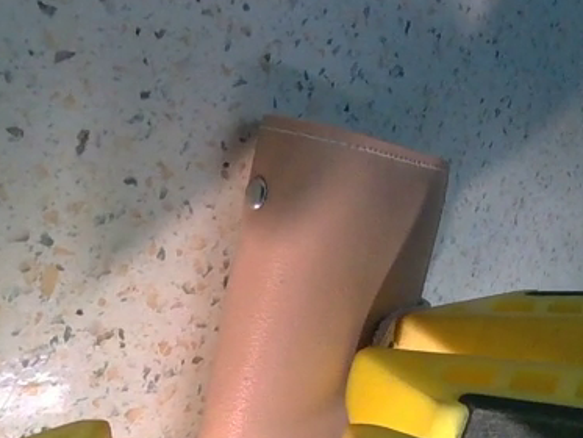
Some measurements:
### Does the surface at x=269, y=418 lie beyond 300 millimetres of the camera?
No.

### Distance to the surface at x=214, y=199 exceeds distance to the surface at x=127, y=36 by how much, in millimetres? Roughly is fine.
Roughly 24 millimetres.

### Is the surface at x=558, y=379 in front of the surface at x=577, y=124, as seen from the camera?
Yes.

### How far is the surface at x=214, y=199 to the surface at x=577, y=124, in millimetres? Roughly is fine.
Roughly 229 millimetres.

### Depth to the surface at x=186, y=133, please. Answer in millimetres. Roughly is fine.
Roughly 118 millimetres.

